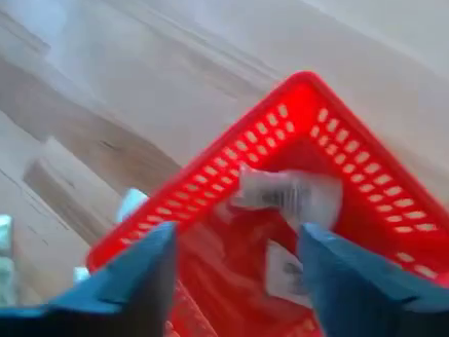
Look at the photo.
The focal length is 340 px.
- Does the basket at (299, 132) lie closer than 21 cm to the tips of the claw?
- Yes.
